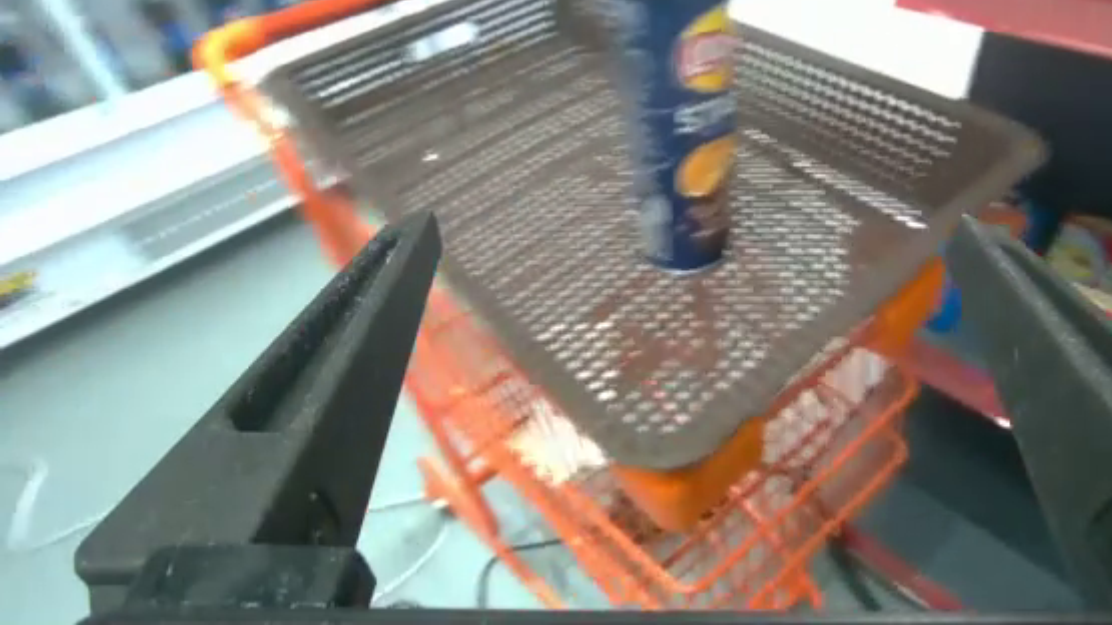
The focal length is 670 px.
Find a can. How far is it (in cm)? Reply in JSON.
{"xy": [674, 17], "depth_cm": 33.0}
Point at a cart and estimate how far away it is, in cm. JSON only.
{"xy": [469, 131], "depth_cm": 61.1}
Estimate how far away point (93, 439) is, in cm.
119.7
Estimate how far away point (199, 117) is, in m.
1.30
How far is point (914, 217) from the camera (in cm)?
47.9
